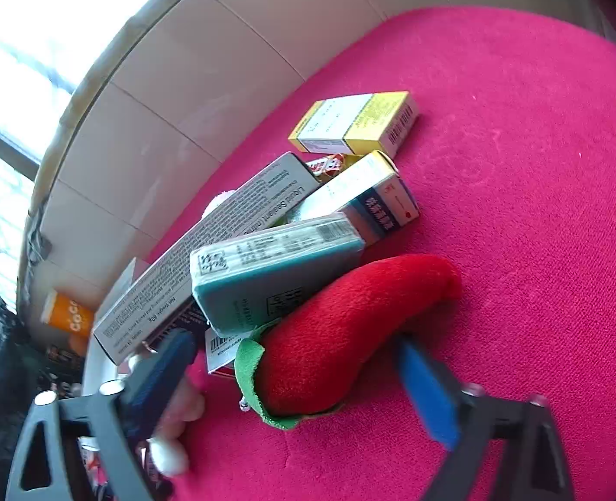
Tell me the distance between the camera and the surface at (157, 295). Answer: Roughly 131 mm from the viewpoint.
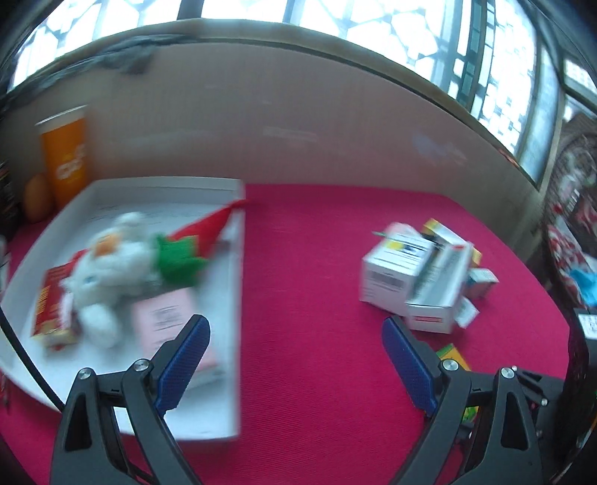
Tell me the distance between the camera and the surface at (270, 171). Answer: Roughly 394 mm from the viewpoint.
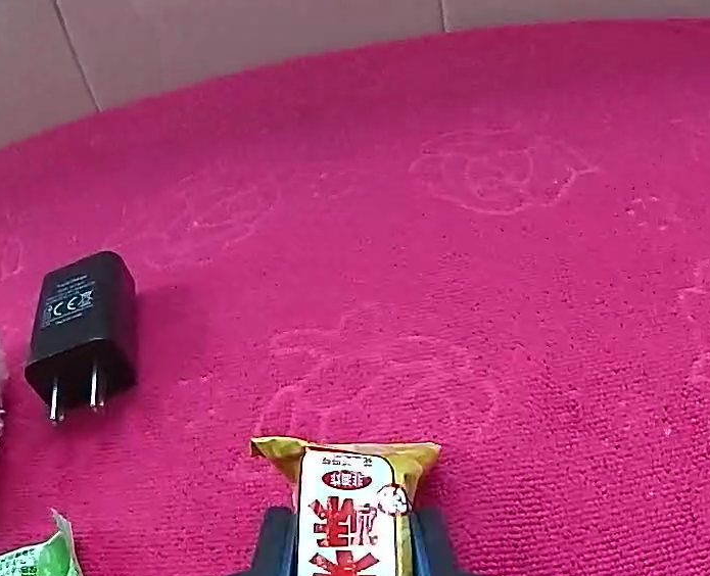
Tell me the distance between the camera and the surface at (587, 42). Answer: Roughly 289 mm from the viewpoint.
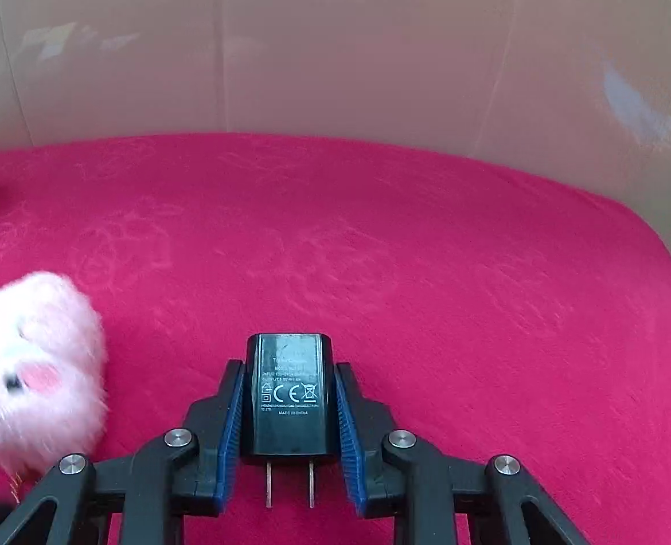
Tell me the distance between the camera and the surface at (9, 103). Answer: Roughly 186 mm from the viewpoint.
